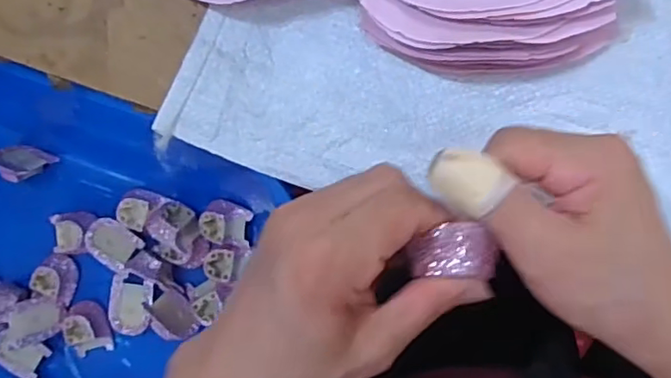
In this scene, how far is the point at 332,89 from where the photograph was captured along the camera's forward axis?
0.344m

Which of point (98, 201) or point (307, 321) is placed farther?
point (98, 201)

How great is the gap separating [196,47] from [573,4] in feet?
0.720

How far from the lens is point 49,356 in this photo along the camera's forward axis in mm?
639

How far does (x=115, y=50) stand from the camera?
0.367m

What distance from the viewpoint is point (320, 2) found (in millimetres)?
345

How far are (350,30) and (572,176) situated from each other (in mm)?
177

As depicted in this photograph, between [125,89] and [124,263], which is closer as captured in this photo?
[125,89]

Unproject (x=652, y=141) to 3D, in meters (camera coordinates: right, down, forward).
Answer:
(0.183, -0.027, 0.308)

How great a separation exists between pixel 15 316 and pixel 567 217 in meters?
0.585

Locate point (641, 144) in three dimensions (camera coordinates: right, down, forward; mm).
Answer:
(177, -26, 310)

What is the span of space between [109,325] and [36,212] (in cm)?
14.9

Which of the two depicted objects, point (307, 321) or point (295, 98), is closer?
point (307, 321)

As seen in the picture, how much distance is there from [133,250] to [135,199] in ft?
0.169

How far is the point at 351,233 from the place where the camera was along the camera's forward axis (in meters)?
0.216

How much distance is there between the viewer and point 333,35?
34.3cm

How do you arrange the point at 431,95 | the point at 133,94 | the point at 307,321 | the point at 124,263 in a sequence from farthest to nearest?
the point at 124,263 > the point at 133,94 > the point at 431,95 > the point at 307,321

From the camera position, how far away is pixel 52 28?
37.4 centimetres

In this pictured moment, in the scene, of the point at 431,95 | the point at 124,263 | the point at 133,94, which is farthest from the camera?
the point at 124,263

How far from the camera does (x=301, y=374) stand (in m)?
0.225

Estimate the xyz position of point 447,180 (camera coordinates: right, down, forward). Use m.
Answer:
(0.045, -0.004, 0.220)

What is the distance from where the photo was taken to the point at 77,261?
636 millimetres
